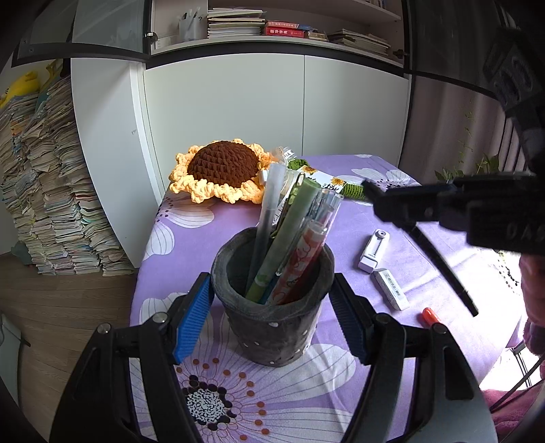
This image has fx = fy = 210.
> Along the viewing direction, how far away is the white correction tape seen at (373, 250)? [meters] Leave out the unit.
0.240
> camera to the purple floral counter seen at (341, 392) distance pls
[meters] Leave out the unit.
0.123
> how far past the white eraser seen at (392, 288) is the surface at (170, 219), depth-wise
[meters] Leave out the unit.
0.117
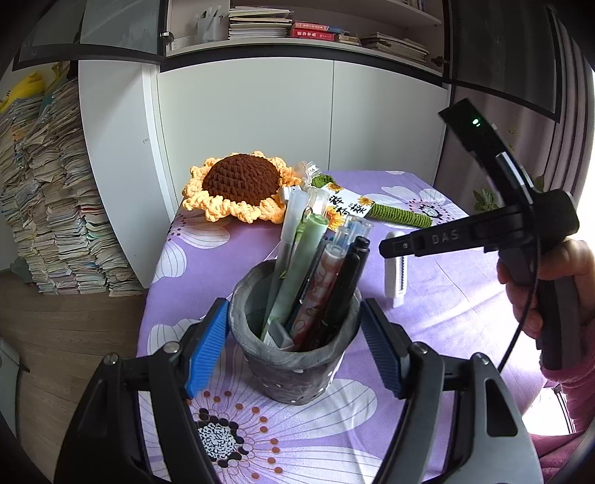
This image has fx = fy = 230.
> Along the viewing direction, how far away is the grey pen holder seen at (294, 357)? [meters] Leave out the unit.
0.091
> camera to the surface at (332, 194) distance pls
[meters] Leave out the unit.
0.359
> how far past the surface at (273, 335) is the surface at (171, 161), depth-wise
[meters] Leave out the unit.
0.470
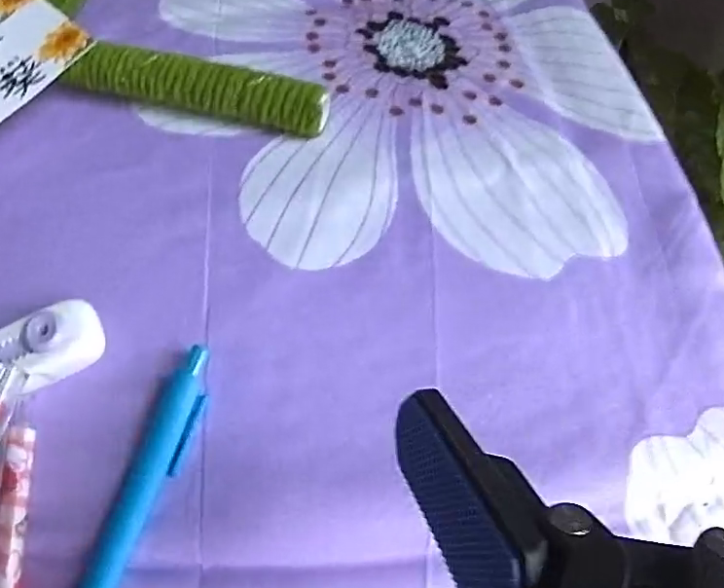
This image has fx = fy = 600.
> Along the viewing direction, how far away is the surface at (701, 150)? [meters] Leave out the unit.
0.441
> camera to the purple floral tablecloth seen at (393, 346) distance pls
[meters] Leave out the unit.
0.201
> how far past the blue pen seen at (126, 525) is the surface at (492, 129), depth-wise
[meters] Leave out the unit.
0.083
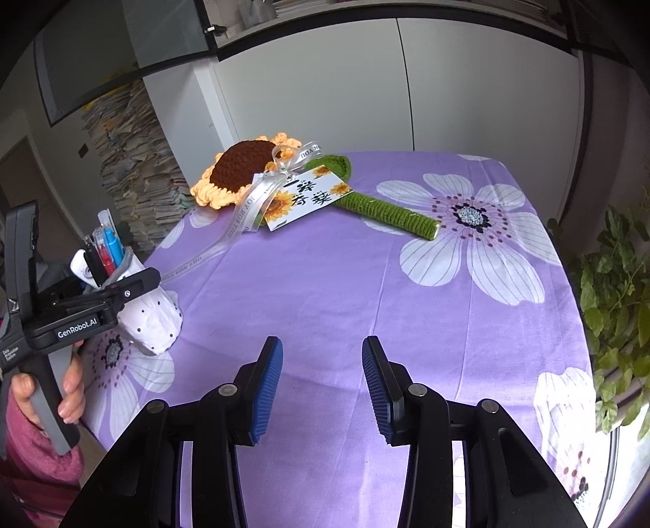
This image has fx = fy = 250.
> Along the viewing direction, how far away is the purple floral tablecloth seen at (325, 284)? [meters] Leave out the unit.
0.234
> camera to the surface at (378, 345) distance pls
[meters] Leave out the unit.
0.106
